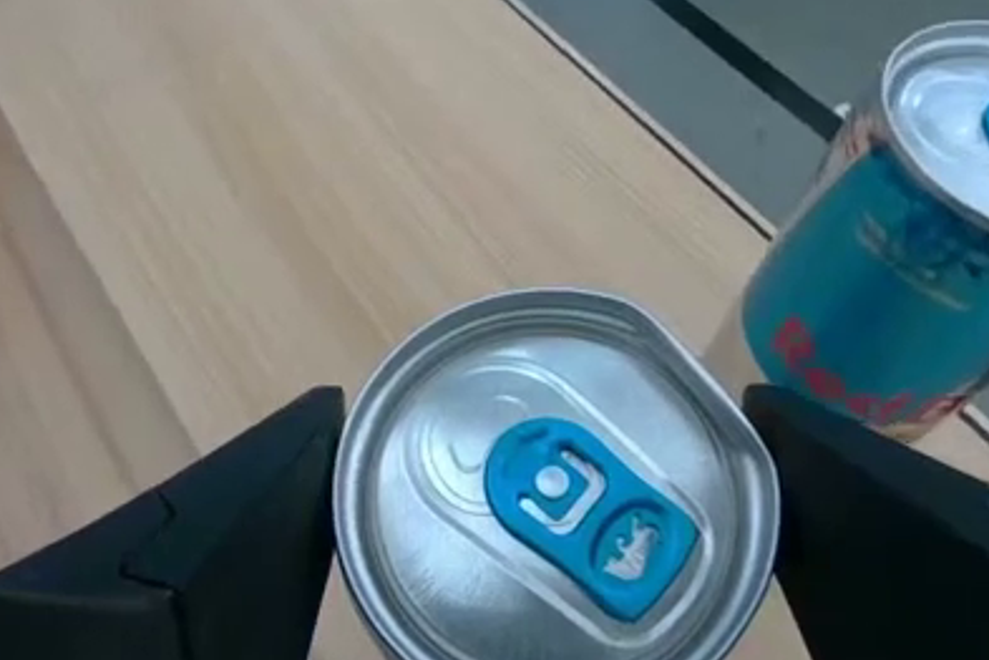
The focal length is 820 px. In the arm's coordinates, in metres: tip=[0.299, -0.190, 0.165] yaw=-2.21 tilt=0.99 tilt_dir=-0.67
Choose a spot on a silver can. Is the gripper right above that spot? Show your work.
Silver can: pixel (554, 505)
Going straight down, the gripper lands at: (556, 413)
Offset right in the image ≈ -0.003 m
Offset up in the image ≈ -0.016 m
Image right, in the arm's axes = (cos(yaw), sin(yaw)) = (cos(-2.21), sin(-2.21)) = (-0.597, -0.803)
Image up, in the arm's axes = (-sin(yaw), cos(yaw)) = (0.803, -0.597)
Move = offset right * image right + offset up * image up = -0.003 * (-0.597, -0.803) + (-0.016) * (0.803, -0.597) = (-0.011, 0.012) m
Target = tip + move = (0.299, -0.190) + (-0.011, 0.012) = (0.288, -0.178) m
Length of the move = sqrt((-0.011)^2 + 0.012^2) = 0.016 m
Lined up (within 0.02 m)? 0.016 < 0.02, so yes
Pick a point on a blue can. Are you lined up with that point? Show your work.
Blue can: pixel (975, 235)
Going straight down, the gripper lands at: (556, 413)
Offset right in the image ≈ 0.070 m
Offset up in the image ≈ 0.035 m
Image right, in the arm's axes = (cos(yaw), sin(yaw)) = (cos(-2.21), sin(-2.21)) = (-0.597, -0.803)
Image up, in the arm's axes = (-sin(yaw), cos(yaw)) = (0.803, -0.597)
Move = offset right * image right + offset up * image up = 0.070 * (-0.597, -0.803) + 0.035 * (0.803, -0.597) = (-0.014, -0.077) m
Target = tip + move = (0.299, -0.190) + (-0.014, -0.077) = (0.285, -0.267) m
Length of the move = sqrt((-0.014)^2 + (-0.077)^2) = 0.078 m
Lined up (within 0.02 m)? 0.078 >= 0.02, so no
